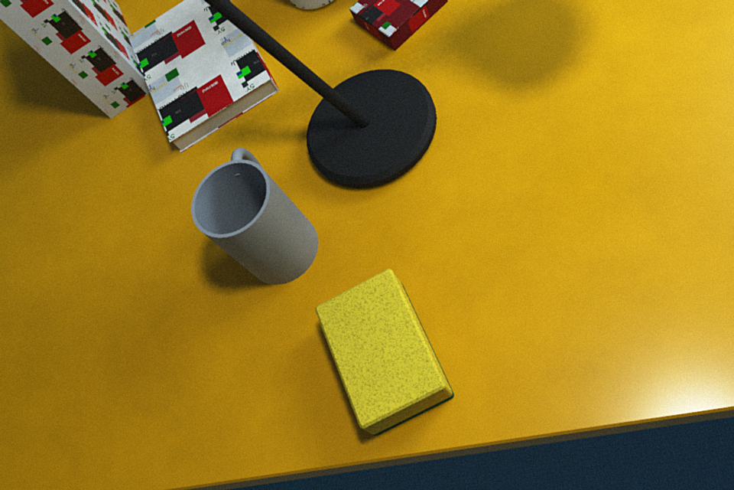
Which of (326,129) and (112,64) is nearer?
(326,129)

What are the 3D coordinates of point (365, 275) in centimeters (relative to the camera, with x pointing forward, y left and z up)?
(62.8, 0.2, -2.7)

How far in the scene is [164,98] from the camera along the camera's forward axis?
0.78 m

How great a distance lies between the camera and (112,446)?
0.64 metres

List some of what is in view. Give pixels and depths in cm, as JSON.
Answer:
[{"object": "book", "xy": [199, 70], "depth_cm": 77.4}]

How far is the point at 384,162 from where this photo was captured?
650 millimetres

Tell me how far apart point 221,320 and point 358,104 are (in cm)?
24.3

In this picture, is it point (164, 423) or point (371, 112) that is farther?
point (371, 112)

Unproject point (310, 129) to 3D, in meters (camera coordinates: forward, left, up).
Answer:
(0.695, 0.056, 0.113)

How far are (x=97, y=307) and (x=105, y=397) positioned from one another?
0.317 ft

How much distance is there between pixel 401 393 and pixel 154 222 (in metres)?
0.34

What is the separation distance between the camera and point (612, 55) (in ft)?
2.10

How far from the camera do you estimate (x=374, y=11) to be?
0.72 m

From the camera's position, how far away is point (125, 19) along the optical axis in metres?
0.89

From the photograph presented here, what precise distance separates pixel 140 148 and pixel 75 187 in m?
0.09

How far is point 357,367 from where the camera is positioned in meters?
0.56

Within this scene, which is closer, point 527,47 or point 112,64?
point 527,47

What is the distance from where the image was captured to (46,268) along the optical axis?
75.6 centimetres
